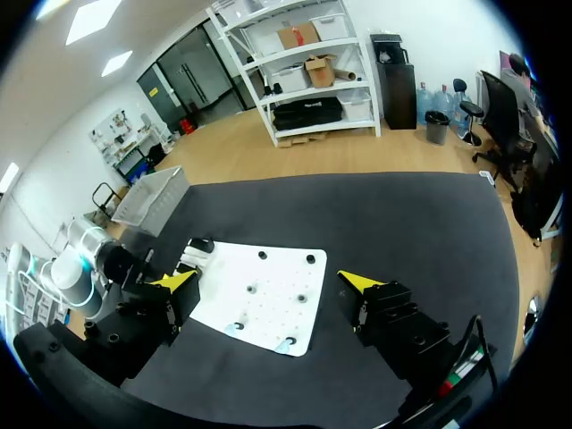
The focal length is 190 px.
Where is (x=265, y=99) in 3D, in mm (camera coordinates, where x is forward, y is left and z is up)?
(1653, 80, 1083)

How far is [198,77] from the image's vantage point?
309.1 cm

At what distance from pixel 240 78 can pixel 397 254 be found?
13.032 feet

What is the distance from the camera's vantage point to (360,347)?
16.9 centimetres

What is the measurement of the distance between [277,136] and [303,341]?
206.3cm

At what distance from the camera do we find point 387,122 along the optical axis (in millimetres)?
1644

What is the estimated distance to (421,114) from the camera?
1.374 meters

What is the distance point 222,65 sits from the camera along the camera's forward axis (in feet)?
9.182

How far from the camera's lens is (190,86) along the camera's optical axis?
3.282 meters

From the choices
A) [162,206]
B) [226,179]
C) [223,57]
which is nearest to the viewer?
[162,206]

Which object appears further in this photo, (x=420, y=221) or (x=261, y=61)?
(x=261, y=61)

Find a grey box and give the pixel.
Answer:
(153,197)

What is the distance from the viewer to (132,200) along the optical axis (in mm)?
639

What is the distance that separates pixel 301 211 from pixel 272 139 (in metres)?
2.075

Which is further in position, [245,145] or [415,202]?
[245,145]

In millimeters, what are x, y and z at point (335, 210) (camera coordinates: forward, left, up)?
(320, -108, -3)

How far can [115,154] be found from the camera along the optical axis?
2.966 m

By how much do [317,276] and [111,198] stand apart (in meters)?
3.779
